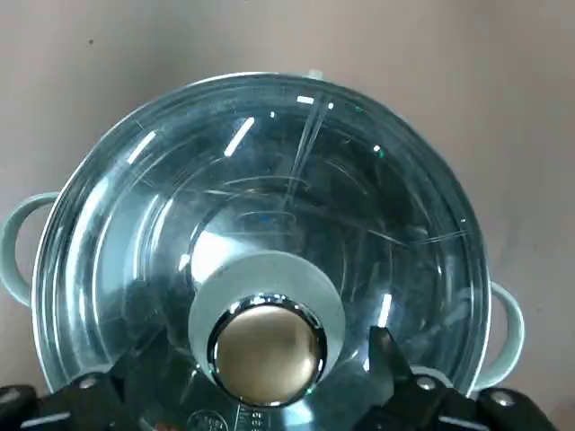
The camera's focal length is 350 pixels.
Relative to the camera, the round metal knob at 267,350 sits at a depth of 5.0 in.
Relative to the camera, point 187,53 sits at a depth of 12.1 in.
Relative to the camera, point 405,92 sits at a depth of 12.5 in.
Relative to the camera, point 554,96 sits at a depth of 12.8 in.
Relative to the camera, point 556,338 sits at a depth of 13.3 in.
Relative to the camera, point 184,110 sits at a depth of 6.8 in.
